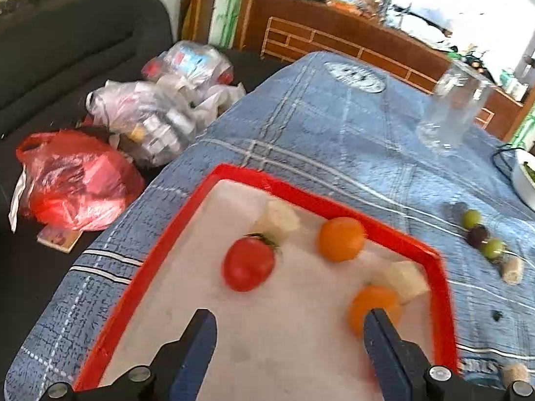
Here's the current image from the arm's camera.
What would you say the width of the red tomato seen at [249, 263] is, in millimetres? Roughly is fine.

35 millimetres

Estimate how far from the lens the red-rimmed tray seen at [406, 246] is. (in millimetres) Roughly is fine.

237 millimetres

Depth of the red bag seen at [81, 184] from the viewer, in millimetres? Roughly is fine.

469 millimetres

